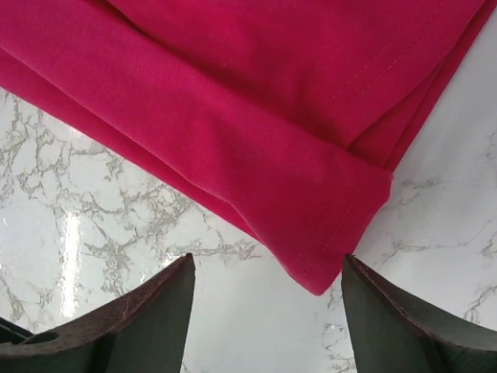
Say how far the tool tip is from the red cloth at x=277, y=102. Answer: 0.076 m
